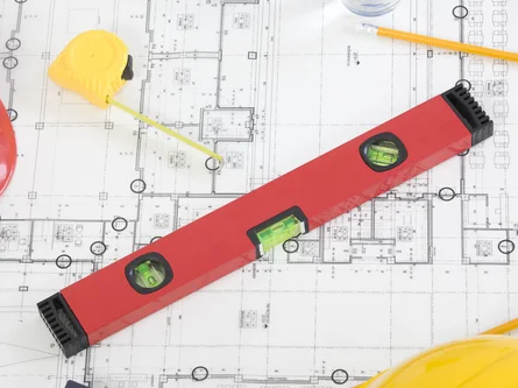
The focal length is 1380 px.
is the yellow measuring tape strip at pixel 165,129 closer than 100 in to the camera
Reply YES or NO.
YES.
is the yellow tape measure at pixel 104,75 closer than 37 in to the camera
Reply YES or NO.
NO.
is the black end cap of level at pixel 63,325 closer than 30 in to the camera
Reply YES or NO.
NO.
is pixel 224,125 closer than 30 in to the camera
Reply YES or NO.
NO.
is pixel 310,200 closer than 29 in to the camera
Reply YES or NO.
NO.
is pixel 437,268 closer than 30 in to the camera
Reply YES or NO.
NO.
